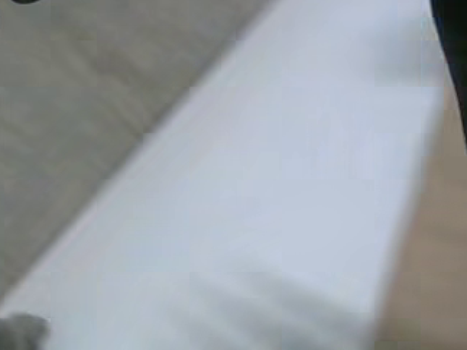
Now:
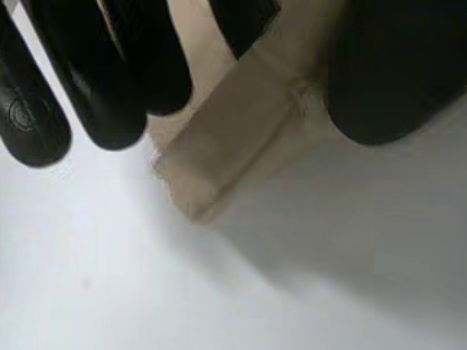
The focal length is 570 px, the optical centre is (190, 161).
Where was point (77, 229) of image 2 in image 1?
out of view
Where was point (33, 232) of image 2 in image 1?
out of view
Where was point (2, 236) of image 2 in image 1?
out of view
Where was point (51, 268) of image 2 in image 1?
out of view
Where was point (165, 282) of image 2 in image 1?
out of view
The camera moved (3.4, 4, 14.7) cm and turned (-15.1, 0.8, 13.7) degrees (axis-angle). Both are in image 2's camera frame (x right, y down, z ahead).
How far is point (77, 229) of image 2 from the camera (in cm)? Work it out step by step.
In image 1: out of view, so can't triangulate
Depth by eye ~ 25.4 cm
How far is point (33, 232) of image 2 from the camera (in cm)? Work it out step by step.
In image 1: out of view, so can't triangulate
Depth by eye ~ 28.8 cm
